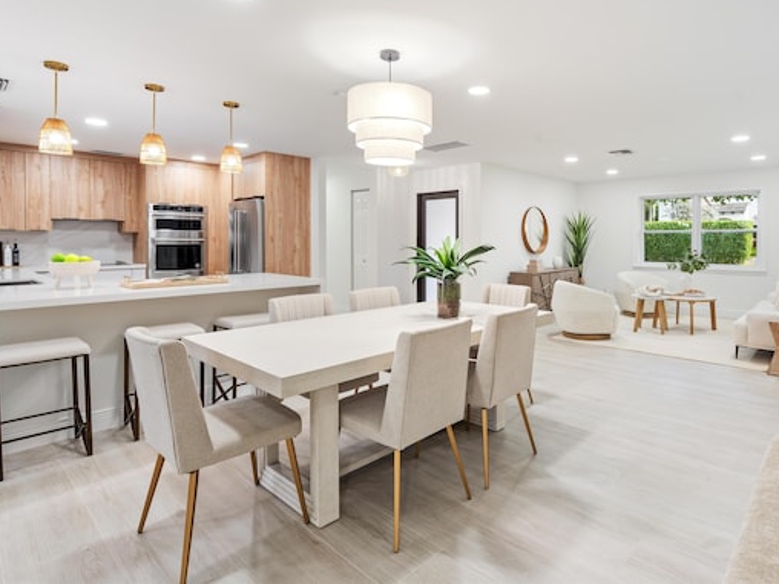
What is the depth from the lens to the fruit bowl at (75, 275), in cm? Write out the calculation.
Opposite edges: (49, 270), (100, 268)
Physical span across the view ≈ 33.3 cm
Span in pixels = √((100 − 49)² + (270 − 268)²) = 51 px
Focal length ≈ 510 px
Depth = focal length × physical span ÷ span in pixels = 510 × 33.3 ÷ 51 = 333.0 cm
